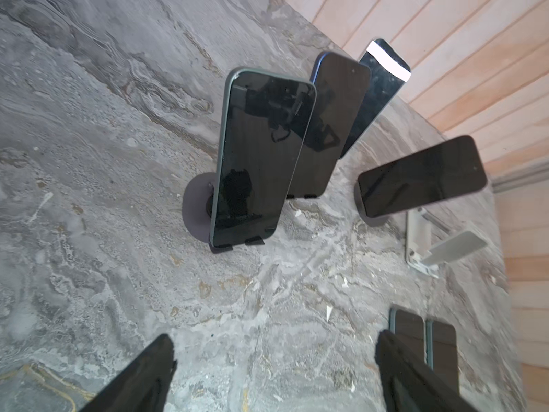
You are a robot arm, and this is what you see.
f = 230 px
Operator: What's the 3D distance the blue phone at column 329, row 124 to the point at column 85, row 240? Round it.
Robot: 0.26 meters.
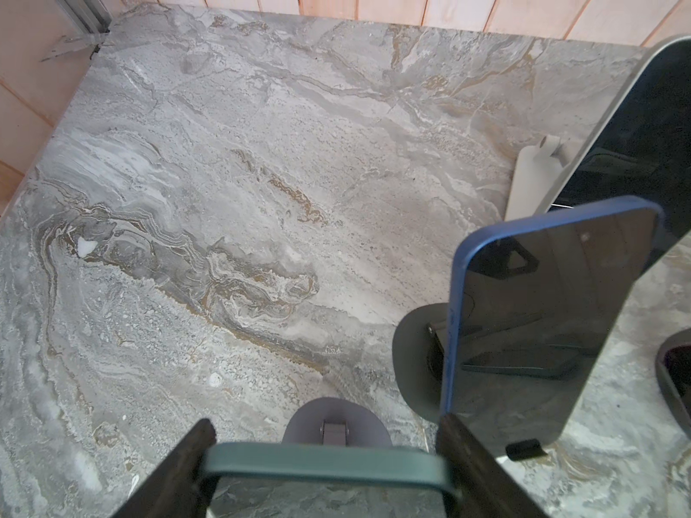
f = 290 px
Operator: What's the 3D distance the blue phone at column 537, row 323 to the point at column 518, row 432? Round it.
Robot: 0.08 meters.
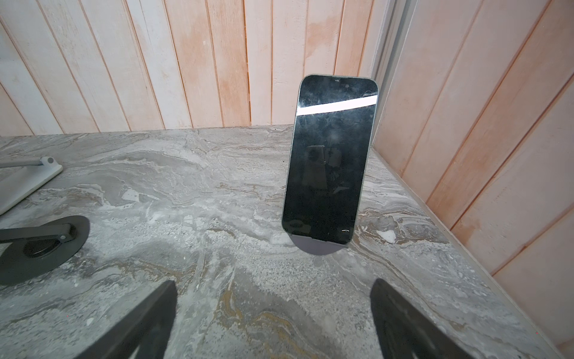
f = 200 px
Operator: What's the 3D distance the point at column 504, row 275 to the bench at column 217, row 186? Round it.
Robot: 0.39 meters.
